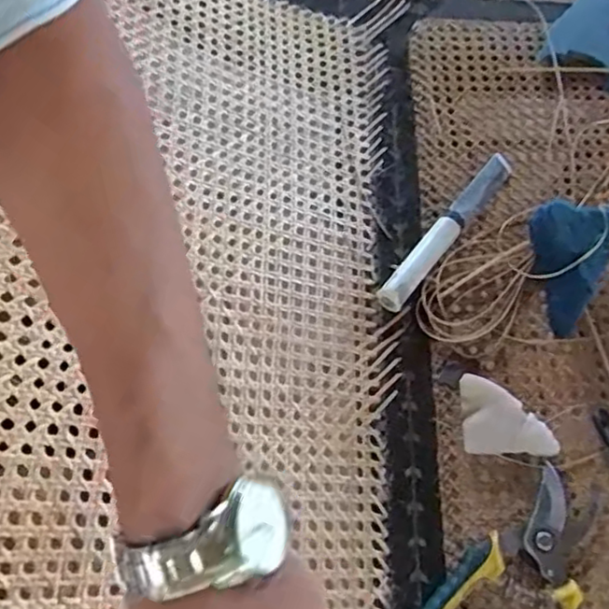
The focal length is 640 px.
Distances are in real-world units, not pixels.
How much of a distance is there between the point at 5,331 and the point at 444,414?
0.322m

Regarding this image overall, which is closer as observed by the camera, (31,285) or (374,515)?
(31,285)

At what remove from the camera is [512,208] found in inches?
22.70

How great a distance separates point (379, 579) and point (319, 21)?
0.513m

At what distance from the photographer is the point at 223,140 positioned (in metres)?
0.523

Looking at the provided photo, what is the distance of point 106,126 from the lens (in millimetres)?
252

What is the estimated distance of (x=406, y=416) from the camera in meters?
0.509

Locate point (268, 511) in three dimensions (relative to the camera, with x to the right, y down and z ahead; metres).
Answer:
(-0.016, 0.090, 0.279)

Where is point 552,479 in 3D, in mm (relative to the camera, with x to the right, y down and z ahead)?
(184, 130, 478)

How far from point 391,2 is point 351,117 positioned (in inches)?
5.67

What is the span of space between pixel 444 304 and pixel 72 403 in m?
0.302

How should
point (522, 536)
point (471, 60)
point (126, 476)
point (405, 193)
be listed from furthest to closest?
point (471, 60) → point (405, 193) → point (522, 536) → point (126, 476)

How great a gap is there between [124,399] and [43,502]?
6.08 inches

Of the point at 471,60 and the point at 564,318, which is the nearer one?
the point at 564,318

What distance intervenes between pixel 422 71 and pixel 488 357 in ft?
0.977

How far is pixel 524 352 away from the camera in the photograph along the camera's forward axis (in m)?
0.527

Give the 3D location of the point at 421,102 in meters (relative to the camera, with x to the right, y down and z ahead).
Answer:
(0.113, -0.195, 0.620)

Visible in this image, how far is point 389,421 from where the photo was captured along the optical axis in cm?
50.4

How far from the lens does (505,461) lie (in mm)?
490

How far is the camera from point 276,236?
51.4 cm

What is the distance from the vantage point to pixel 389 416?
1.658 feet

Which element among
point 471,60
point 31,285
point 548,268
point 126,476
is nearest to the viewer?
point 126,476

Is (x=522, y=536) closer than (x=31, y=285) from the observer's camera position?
No
